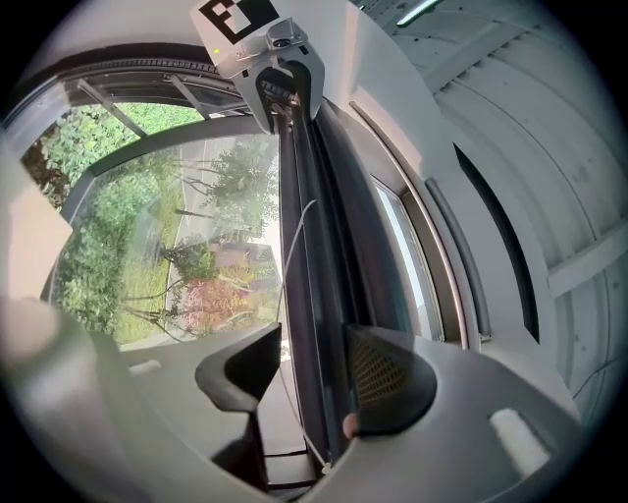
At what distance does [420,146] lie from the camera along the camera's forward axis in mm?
431

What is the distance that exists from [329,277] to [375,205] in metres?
0.09

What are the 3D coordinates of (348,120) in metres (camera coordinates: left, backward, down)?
(-0.109, -0.349, -0.382)

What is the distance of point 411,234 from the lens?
651mm

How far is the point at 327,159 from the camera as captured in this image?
151 millimetres

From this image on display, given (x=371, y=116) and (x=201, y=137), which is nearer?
(x=201, y=137)

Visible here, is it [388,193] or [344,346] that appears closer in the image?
[344,346]

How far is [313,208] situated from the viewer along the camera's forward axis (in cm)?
12.6

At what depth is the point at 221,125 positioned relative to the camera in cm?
28.2

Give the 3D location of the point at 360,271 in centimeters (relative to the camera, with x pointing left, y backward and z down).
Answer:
(-4.1, -12.2, 1.7)

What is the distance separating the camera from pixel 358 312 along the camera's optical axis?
0.10 m

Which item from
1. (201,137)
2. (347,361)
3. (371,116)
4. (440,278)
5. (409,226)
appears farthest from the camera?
(409,226)

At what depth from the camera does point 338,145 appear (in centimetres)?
15.1

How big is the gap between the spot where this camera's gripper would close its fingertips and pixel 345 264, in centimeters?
5.5

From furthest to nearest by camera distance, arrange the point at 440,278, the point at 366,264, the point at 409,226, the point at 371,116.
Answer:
the point at 409,226 > the point at 440,278 > the point at 371,116 > the point at 366,264

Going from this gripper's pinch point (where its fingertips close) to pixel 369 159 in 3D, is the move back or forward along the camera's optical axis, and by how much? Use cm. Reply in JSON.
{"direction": "forward", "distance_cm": 39.4}

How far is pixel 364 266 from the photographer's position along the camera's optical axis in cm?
12.2

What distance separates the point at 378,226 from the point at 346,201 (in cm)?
4.0

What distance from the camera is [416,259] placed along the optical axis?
59.6 centimetres

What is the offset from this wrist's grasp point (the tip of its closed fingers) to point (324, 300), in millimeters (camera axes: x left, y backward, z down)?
(-16, 1, -18)

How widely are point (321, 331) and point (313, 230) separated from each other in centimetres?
7.7

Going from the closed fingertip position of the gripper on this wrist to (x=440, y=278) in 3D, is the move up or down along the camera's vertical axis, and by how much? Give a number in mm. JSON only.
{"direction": "down", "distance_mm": 65}

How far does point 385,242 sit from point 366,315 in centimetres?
6.2

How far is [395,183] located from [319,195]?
70.0 cm

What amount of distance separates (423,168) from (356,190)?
678 mm

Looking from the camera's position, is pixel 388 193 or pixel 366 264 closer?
pixel 366 264

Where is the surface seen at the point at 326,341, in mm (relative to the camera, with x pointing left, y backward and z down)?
(-10, -96, 63)
